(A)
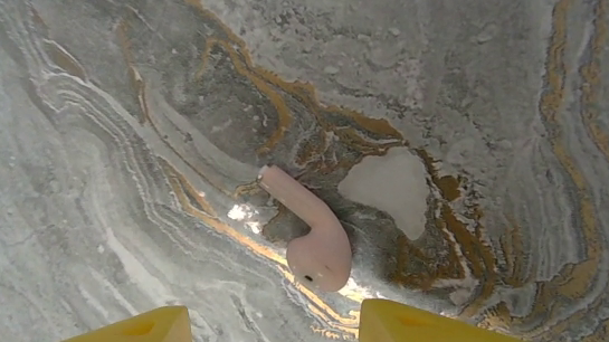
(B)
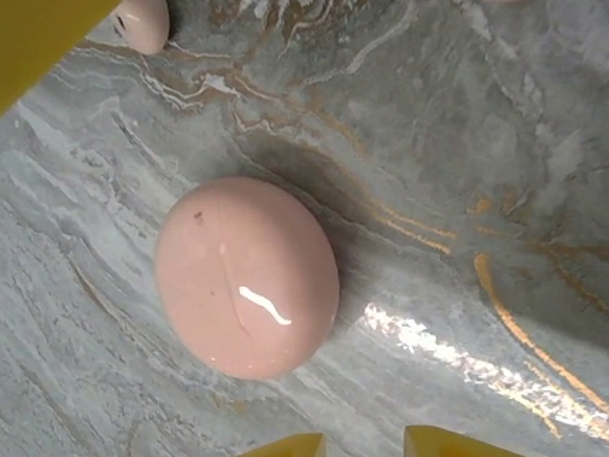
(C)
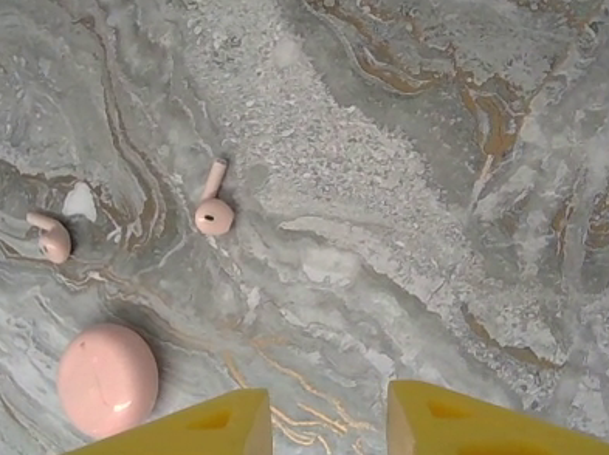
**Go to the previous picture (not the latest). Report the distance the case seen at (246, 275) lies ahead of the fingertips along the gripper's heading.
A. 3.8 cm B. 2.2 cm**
A.

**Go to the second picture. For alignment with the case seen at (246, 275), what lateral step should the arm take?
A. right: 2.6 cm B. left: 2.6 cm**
B.

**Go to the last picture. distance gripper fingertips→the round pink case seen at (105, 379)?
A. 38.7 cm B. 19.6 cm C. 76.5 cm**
B.

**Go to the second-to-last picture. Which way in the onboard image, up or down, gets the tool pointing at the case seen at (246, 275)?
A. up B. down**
A.

